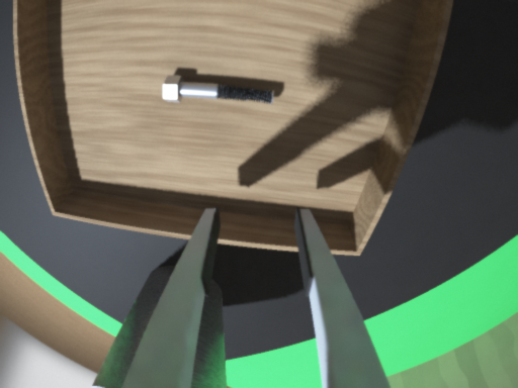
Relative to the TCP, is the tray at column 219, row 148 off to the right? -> nope
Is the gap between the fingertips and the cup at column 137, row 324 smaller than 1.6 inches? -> nope
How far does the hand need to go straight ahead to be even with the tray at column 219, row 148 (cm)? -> around 1.7 centimeters
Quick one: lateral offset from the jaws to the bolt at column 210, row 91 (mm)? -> 17 millimeters left
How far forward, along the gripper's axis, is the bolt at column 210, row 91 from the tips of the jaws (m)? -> around 0.008 meters
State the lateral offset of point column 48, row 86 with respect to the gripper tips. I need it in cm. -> 9.8 centimeters left
